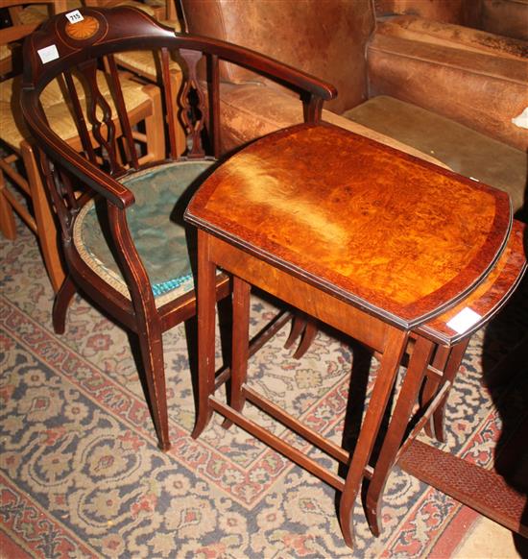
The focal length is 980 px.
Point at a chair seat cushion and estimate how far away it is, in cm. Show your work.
Location: (147, 229)
Edges: (112, 286), (187, 161)
Size in the image = sqrt((187 - 112)**2 + (286 - 161)**2) = 146 px
True size ~ 26.1 cm
Distance = focal length * true size / size in the image = 980 * 26.1 / 146 = 175.2 cm
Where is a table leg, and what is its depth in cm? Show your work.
Location: (372, 428)
Edges: (347, 544), (398, 330)
Size in the image = sqrt((398 - 347)**2 + (544 - 330)**2) = 220 px
True size ~ 33.3 cm
Distance = focal length * true size / size in the image = 980 * 33.3 / 220 = 148.3 cm
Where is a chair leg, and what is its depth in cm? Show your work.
Location: (43, 217)
Edges: (26, 142), (59, 288)
Size in the image = sqrt((59 - 26)**2 + (288 - 142)**2) = 150 px
True size ~ 30.3 cm
Distance = focal length * true size / size in the image = 980 * 30.3 / 150 = 198.0 cm
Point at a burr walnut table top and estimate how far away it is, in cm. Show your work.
Location: (356, 221)
Edges: (206, 181), (497, 255)
Size in the image = sqrt((497 - 206)**2 + (255 - 181)**2) = 300 px
True size ~ 44.8 cm
Distance = focal length * true size / size in the image = 980 * 44.8 / 300 = 146.3 cm
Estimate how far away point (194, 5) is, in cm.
185.2
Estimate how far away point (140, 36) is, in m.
1.777
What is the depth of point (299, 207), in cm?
146.6
